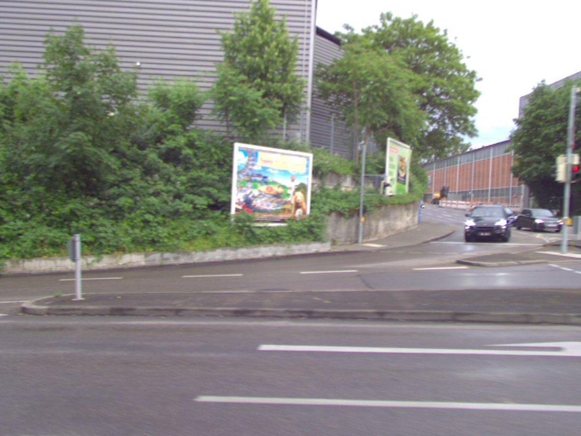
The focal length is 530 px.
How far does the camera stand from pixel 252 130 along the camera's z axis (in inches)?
822

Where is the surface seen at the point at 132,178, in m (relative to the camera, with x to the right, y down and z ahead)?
(-5.42, -1.34, 18.36)

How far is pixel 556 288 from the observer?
10.7m

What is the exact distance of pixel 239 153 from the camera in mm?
18575

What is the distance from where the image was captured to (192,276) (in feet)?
47.4

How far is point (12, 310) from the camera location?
29.7 feet

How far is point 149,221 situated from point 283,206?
5322 mm

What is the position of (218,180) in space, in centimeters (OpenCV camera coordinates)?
(-260, -132, 1935)

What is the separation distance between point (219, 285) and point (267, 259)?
20.2 feet

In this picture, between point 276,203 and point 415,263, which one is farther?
point 276,203

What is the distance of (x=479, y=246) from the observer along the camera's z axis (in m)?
24.4

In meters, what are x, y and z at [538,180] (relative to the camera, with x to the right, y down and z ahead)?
(27.46, -4.07, 57.85)

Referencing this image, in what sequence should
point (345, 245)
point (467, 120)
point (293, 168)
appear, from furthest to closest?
1. point (467, 120)
2. point (345, 245)
3. point (293, 168)

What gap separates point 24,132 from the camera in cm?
1970

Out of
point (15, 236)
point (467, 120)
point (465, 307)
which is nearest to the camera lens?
point (465, 307)

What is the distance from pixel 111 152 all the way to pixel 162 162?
11.1 ft

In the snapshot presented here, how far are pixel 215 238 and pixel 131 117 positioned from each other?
4.96 meters

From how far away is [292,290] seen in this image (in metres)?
11.1

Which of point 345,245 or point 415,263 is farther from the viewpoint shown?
point 345,245

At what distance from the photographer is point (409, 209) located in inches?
1166

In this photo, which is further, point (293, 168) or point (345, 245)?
point (345, 245)

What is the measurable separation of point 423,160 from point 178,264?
2760 cm

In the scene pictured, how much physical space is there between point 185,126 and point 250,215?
5.21 meters
